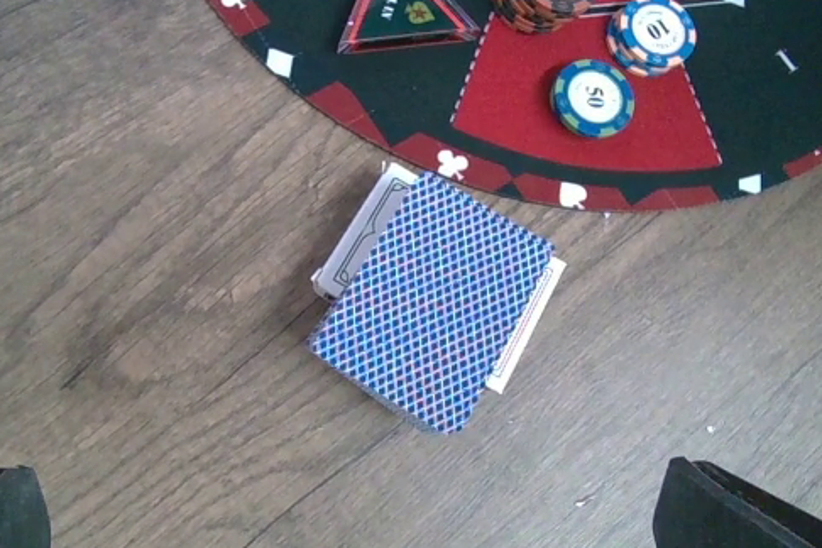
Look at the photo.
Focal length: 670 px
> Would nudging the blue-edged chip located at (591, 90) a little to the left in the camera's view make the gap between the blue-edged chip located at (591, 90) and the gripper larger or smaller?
Smaller.
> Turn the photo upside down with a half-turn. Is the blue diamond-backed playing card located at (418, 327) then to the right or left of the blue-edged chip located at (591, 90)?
Right.
